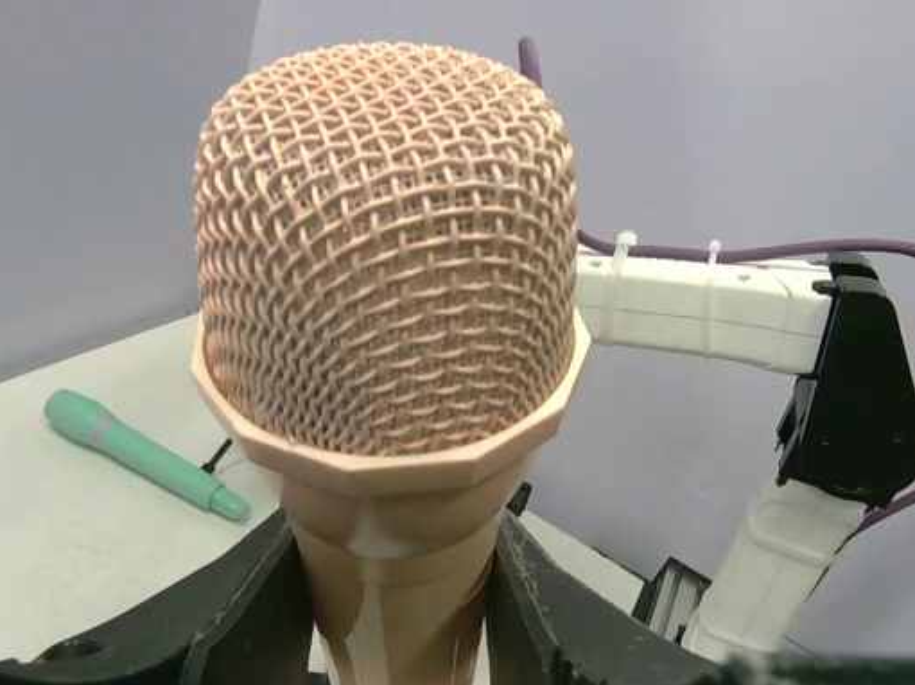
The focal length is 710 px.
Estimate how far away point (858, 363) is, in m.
0.368
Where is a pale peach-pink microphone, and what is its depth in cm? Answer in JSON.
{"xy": [393, 339], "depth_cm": 7.1}
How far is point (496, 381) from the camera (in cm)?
7.7
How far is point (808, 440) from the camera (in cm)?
39.6
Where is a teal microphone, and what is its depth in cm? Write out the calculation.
Location: (74, 413)
Endpoints: (47, 401), (248, 507)
Size in pixels = √((248 − 47)² + (507 − 401)²) = 227 px
Real size ≈ 23.4 cm
Distance from the camera = focal length × real size ÷ size in pixels = 710 × 23.4 ÷ 227 = 73.2 cm
